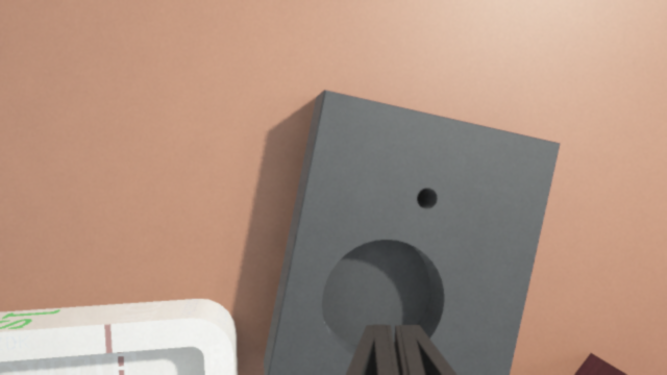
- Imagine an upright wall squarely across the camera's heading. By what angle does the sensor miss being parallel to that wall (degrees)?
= 80
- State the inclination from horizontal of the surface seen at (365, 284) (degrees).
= 0
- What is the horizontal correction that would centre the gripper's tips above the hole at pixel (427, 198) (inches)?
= 1.4
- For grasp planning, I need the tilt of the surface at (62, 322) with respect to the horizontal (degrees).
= 90
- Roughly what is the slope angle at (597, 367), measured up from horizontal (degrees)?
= 90
